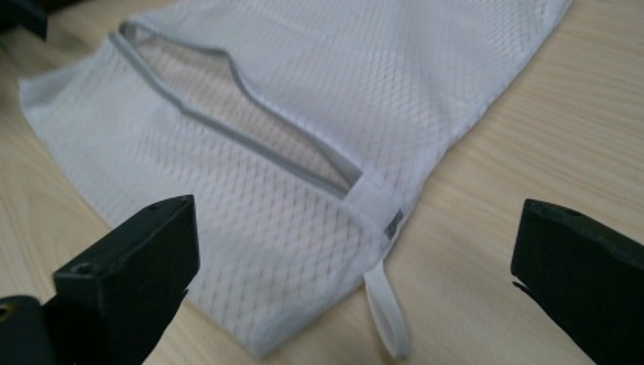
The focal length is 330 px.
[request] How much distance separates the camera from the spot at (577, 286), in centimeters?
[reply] It's about 6.8 centimeters away.
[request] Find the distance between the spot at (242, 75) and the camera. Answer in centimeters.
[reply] It's 24.4 centimeters away.
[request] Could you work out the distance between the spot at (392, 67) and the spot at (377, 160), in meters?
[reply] roughly 0.087 meters
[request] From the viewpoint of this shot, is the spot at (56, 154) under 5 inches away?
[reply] No.
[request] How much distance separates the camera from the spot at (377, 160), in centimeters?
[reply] Somewhere near 18.8 centimeters.
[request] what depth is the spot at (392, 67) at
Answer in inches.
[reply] I'd estimate 9.3 inches.
